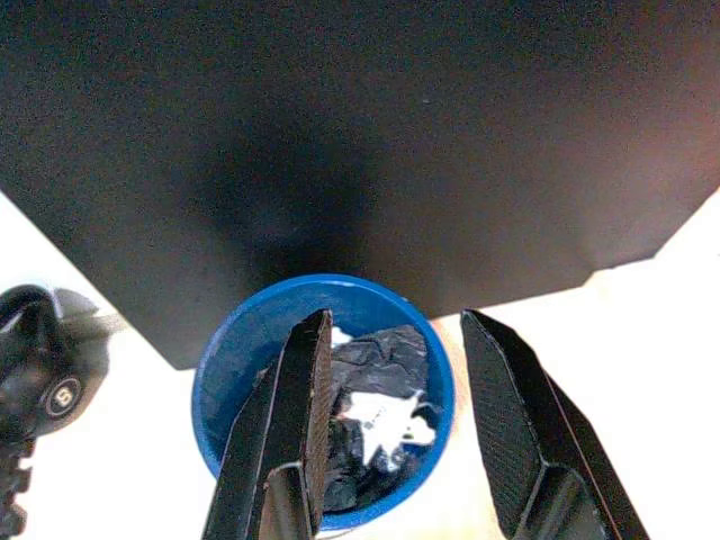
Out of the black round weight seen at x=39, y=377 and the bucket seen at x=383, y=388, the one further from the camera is the black round weight.
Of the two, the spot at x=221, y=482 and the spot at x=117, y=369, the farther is the spot at x=117, y=369.
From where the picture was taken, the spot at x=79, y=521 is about 690 mm away.
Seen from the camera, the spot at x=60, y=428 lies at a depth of 752 mm.
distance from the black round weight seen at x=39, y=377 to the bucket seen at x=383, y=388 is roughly 542 mm
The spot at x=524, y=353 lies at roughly 88 mm from the camera.
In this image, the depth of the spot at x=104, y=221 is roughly 468 mm.
